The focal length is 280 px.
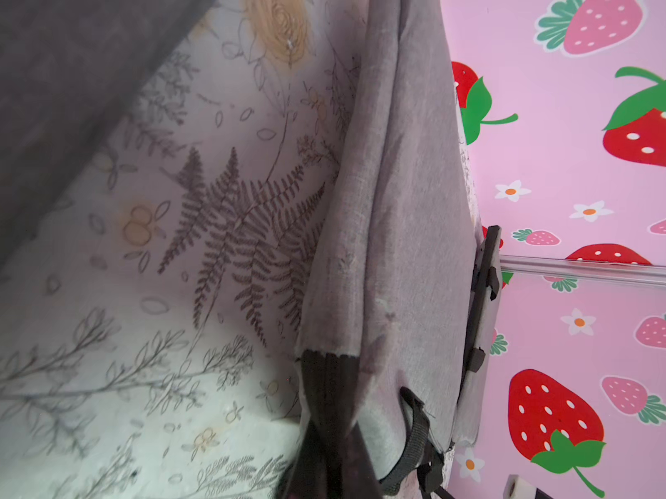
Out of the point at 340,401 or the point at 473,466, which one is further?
the point at 473,466

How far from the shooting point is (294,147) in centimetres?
16.1

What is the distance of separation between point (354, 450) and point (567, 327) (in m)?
0.812

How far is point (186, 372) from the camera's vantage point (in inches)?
4.78

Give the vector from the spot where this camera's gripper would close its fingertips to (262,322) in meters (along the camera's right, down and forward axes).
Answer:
(-0.040, -0.016, 0.059)

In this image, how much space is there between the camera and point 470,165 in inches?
21.75

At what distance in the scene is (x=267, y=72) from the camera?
0.143 m

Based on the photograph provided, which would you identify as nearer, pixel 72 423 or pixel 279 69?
pixel 72 423

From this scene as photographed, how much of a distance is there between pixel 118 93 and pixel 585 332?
876 millimetres

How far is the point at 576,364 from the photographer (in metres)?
0.611

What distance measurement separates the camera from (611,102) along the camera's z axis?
1.252ft

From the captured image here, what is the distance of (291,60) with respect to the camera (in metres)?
0.155

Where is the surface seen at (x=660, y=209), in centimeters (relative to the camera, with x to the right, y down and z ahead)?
(58.8, -6.8, 49.5)

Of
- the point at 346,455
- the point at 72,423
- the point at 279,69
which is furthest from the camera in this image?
the point at 279,69

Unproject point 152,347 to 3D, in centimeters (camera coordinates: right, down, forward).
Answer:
(-7.1, 3.7, 11.0)

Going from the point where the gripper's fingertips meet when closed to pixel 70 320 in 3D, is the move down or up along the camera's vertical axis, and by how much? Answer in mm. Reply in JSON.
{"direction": "up", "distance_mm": 32}

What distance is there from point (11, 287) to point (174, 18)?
10.1 cm

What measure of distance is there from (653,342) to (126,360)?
892 millimetres

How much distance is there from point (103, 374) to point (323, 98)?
0.555 feet

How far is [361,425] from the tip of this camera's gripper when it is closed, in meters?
0.033

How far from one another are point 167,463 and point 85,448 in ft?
0.113

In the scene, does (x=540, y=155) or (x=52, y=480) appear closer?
(x=52, y=480)

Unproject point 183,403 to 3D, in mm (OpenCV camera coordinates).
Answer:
(-66, 64, 122)

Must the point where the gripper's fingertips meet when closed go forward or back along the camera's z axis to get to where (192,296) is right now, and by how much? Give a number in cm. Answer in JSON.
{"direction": "forward", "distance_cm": 2.8}

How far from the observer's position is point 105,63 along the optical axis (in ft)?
0.304

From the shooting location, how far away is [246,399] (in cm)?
14.7

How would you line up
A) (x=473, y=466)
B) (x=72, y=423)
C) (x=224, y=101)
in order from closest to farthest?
(x=72, y=423) < (x=224, y=101) < (x=473, y=466)
